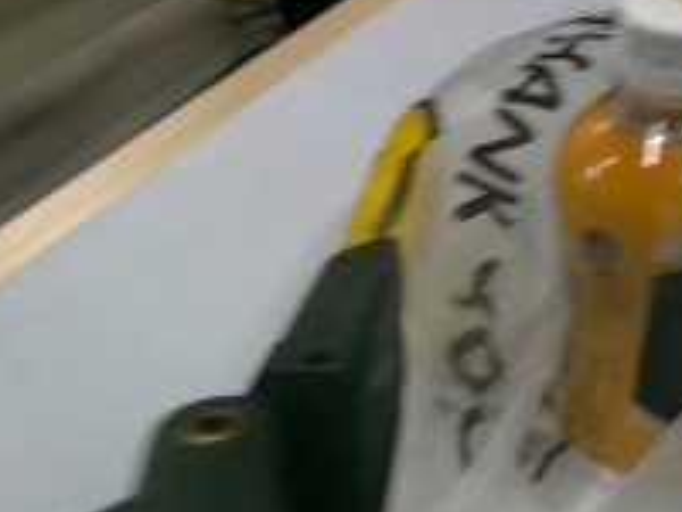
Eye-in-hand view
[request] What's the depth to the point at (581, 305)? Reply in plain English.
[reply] Along the camera's viewing axis, the point at (581, 305) is 21.2 centimetres out.
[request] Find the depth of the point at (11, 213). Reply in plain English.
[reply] The depth of the point at (11, 213) is 170.9 centimetres.
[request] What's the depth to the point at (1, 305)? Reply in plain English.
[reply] Relative to the camera, the point at (1, 305) sits at a depth of 38.6 centimetres.
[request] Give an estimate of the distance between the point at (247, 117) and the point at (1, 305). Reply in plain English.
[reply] Going straight from the point at (247, 117) to the point at (1, 305) covers 17.3 centimetres.
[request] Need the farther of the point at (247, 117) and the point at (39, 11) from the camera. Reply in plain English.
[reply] Between the point at (247, 117) and the point at (39, 11), the one lying at greater depth is the point at (39, 11).
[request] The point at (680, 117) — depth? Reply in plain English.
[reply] The point at (680, 117) appears at a camera distance of 16.7 centimetres.
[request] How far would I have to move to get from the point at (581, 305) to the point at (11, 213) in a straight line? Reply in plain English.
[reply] In the real scene, the point at (581, 305) and the point at (11, 213) are separated by 168.0 centimetres, point to point.
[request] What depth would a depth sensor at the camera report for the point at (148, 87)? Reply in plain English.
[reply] The point at (148, 87) appears at a camera distance of 200.9 centimetres.
